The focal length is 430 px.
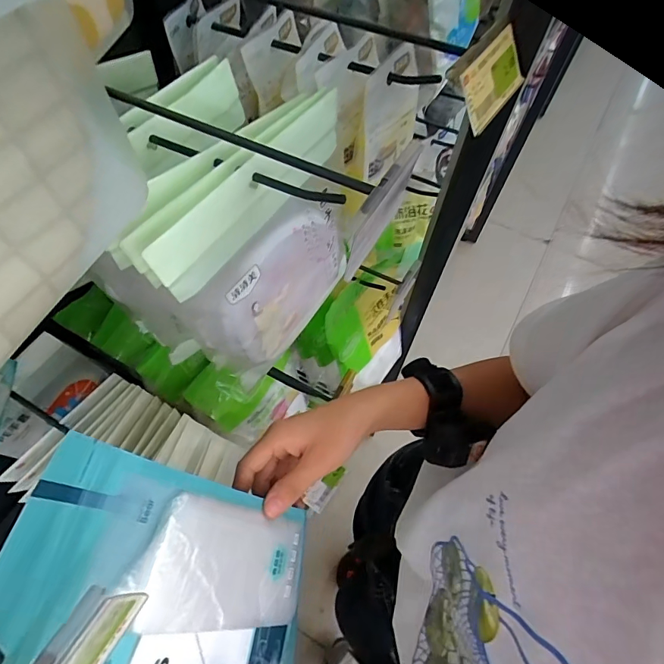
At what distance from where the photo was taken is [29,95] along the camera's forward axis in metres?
0.125

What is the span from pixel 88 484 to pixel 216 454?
0.961 ft

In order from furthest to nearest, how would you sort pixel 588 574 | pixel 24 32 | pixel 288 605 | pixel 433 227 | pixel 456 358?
pixel 456 358, pixel 433 227, pixel 288 605, pixel 588 574, pixel 24 32

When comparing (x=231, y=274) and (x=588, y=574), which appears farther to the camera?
(x=231, y=274)

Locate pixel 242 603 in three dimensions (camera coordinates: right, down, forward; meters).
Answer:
(-0.059, 0.181, 0.288)

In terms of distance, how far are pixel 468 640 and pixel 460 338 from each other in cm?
200.2

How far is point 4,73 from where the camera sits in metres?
0.117

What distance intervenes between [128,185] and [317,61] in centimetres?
25.4

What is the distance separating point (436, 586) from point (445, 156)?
599 millimetres

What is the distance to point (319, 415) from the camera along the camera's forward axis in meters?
0.346

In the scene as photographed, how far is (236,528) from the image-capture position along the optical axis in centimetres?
29.9

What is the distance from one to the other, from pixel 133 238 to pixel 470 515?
0.924 ft

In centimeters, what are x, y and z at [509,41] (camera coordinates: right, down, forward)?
(12.8, -20.9, 31.1)

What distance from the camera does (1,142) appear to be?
12.4 centimetres

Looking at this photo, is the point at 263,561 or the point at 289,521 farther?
the point at 289,521

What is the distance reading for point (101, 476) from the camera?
21.1cm

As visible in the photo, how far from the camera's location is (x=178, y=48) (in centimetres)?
39.3

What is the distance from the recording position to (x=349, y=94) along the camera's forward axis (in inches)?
14.35

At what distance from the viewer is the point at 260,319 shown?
0.361 m

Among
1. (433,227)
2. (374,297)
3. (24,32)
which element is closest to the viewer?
(24,32)

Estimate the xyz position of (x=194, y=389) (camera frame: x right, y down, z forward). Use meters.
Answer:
(-0.163, 0.068, 0.512)

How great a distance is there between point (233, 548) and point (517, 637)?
177 millimetres

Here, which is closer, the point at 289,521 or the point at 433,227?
the point at 289,521
